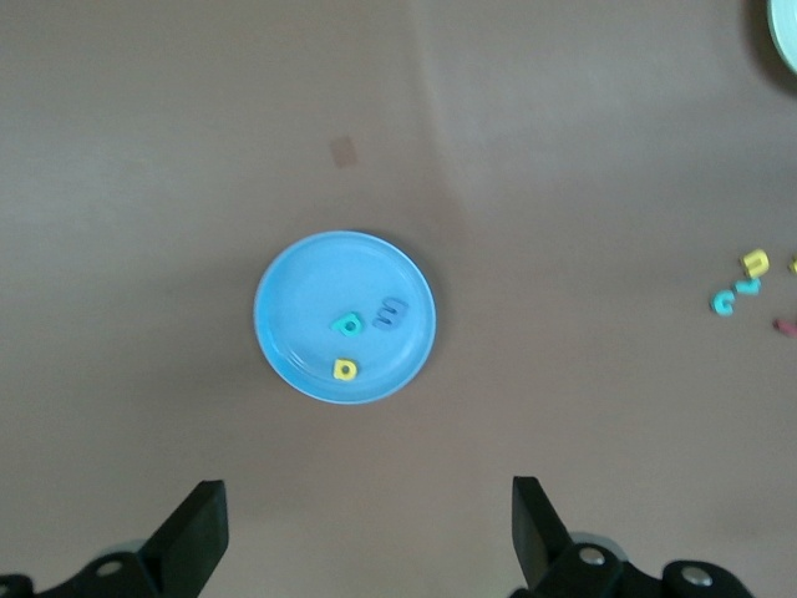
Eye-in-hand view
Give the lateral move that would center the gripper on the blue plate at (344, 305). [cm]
left by 5.6
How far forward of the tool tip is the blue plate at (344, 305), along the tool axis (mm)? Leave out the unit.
384
